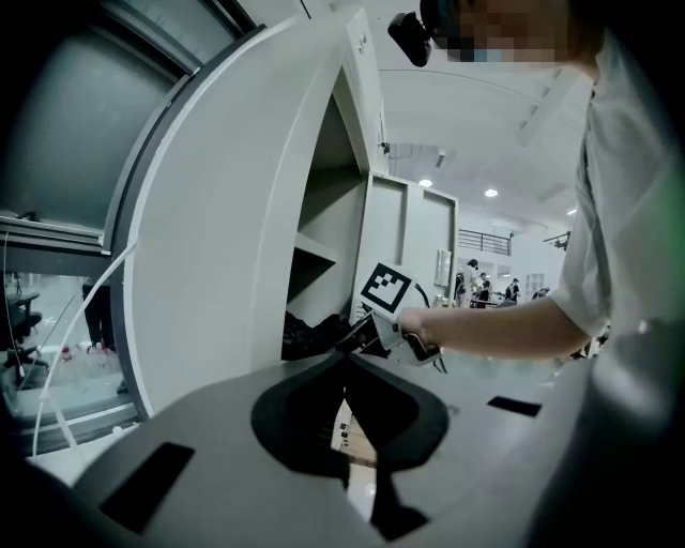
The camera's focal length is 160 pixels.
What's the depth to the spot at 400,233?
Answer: Somewhere near 36.0cm.
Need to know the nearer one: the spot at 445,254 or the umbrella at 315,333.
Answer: The nearer one is the umbrella at 315,333.
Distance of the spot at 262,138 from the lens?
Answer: 7.8cm, roughly.
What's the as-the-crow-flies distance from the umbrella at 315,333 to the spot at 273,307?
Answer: Estimated: 19.1cm.
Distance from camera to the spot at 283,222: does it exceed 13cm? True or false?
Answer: false
